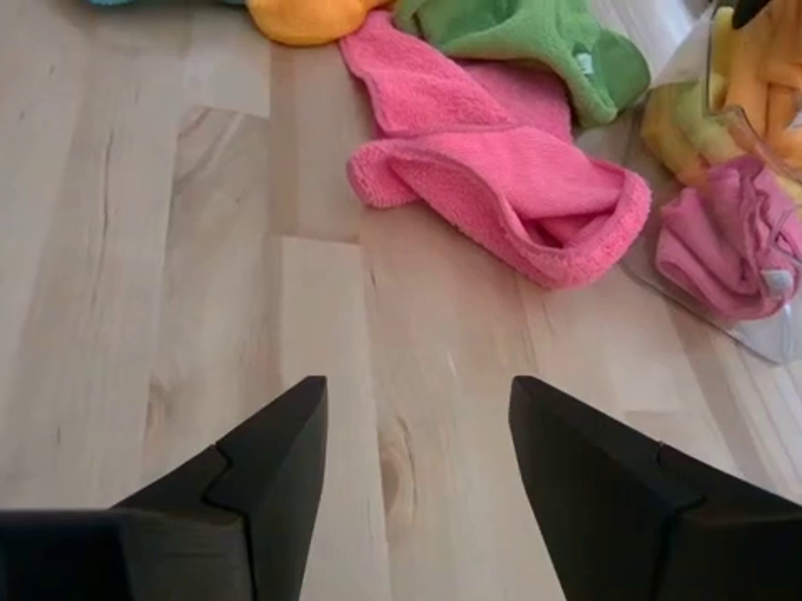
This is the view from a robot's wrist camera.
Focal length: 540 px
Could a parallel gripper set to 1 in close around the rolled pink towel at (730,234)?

no

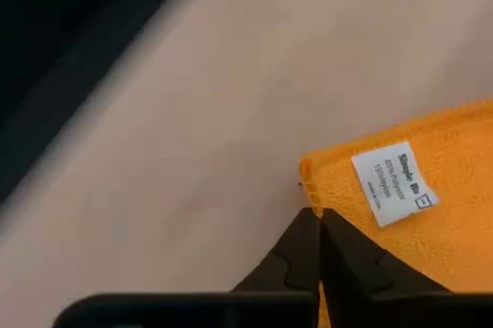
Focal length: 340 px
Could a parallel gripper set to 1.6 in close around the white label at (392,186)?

yes

